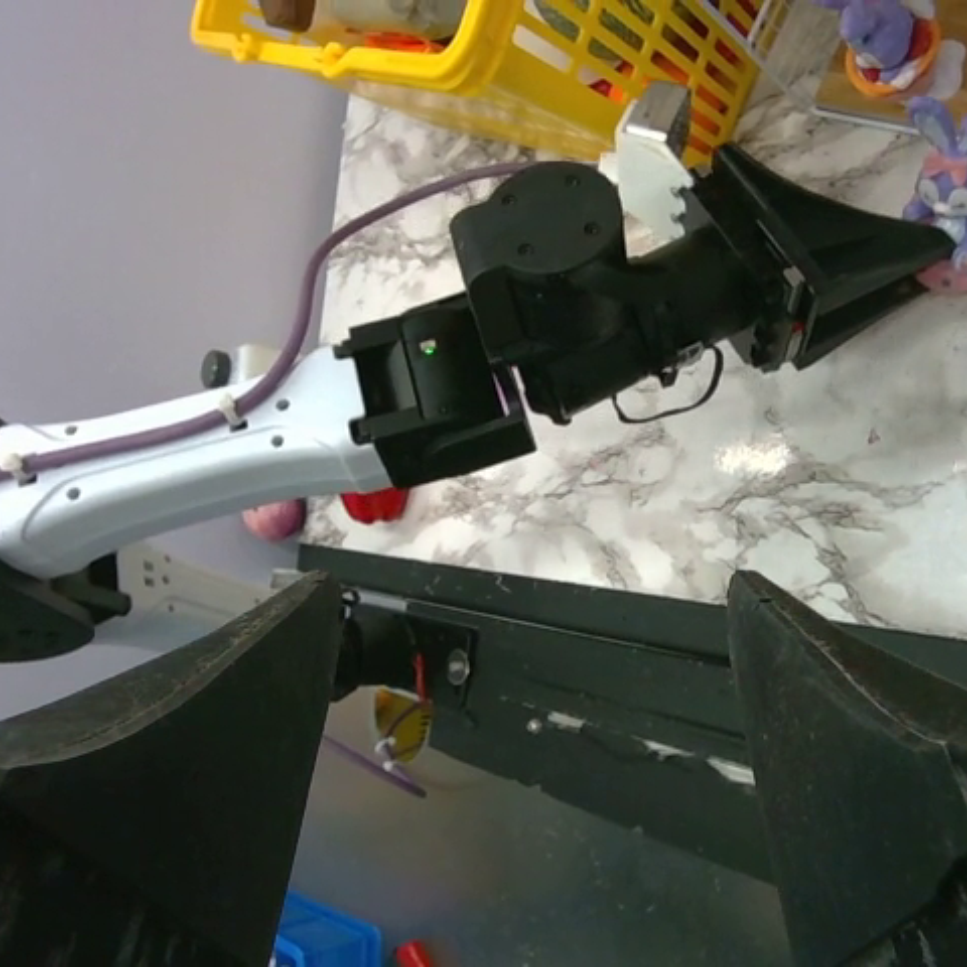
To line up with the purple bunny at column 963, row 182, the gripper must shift right.
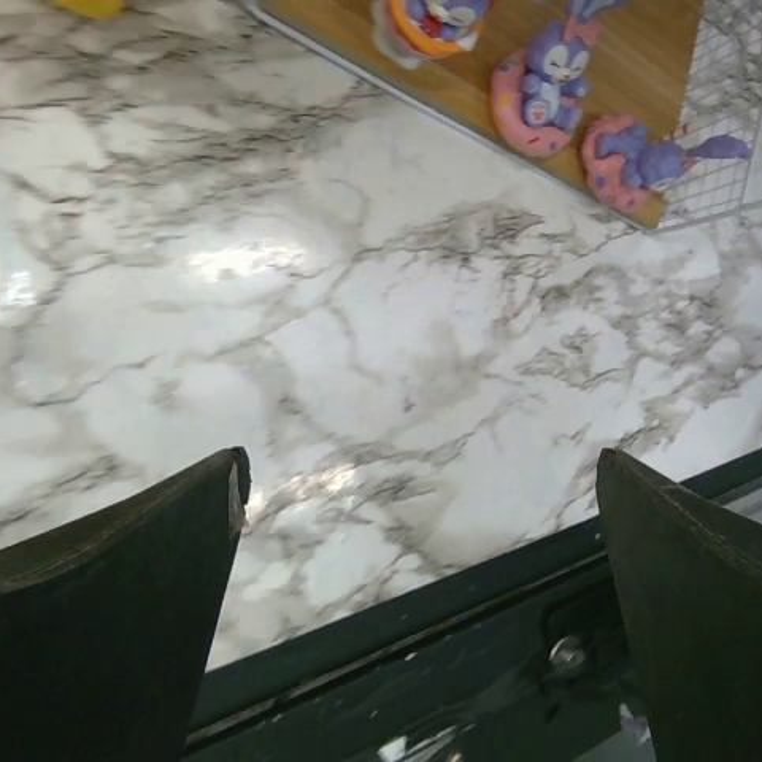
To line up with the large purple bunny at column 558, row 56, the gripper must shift right.
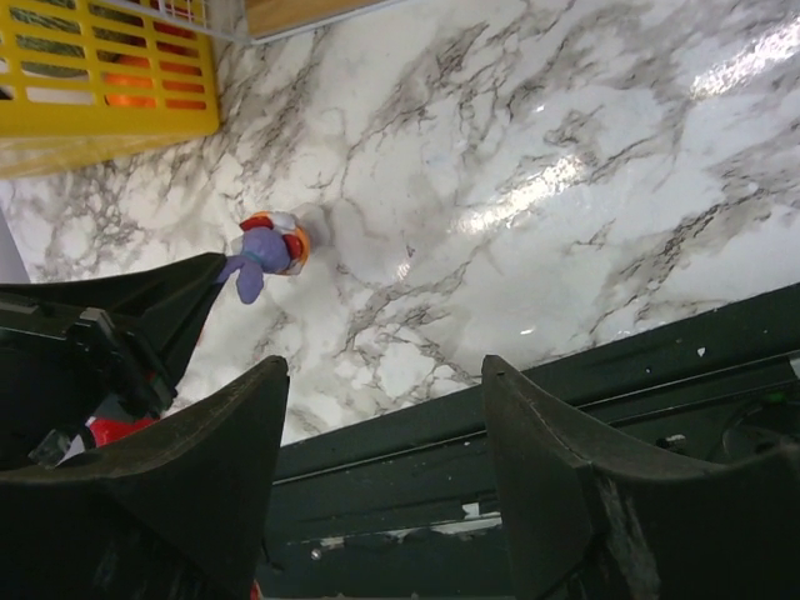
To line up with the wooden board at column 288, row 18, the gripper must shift left.
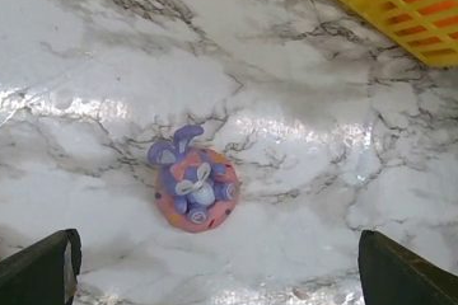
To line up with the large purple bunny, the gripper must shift left.
